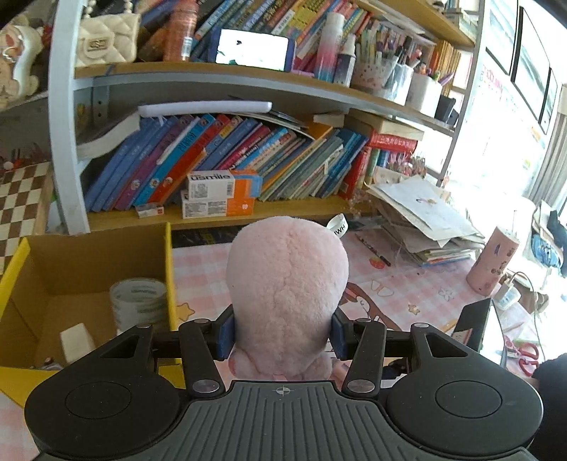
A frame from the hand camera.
> depth check: the surface at <334, 38> vs the surface at <301, 359>, which is farther
A. the surface at <334, 38> B. the surface at <301, 359>
A. the surface at <334, 38>
> does the surface at <429, 217> sit closer to the lens than the surface at <125, 306> does
A. No B. Yes
A. No
> Next, the distance between the surface at <301, 359> and the surface at <429, 217>.
A. 51 centimeters B. 91 centimeters
A. 51 centimeters
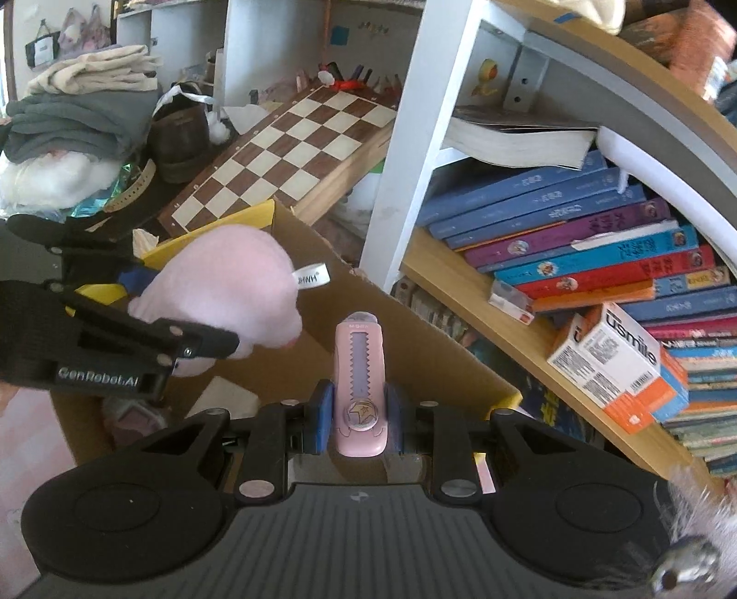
> depth check: the surface at <89, 323> vs the surface at <232, 245>, which is farther
A. the surface at <89, 323> B. the surface at <232, 245>
B. the surface at <232, 245>
> does the surface at <357, 120> sit closer to the lens than the surface at <242, 44> does
A. Yes B. No
A. Yes
> Next, the distance between the surface at <242, 44> and the surface at <357, 120>.
A. 32 centimeters B. 15 centimeters C. 7 centimeters D. 70 centimeters
A. 32 centimeters
